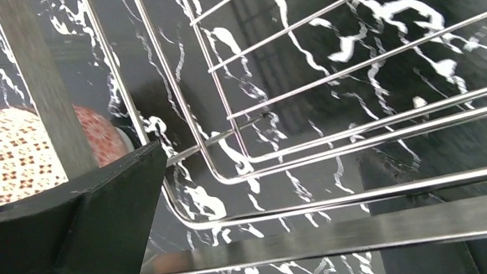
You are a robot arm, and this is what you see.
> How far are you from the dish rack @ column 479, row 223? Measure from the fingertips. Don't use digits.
Four inches
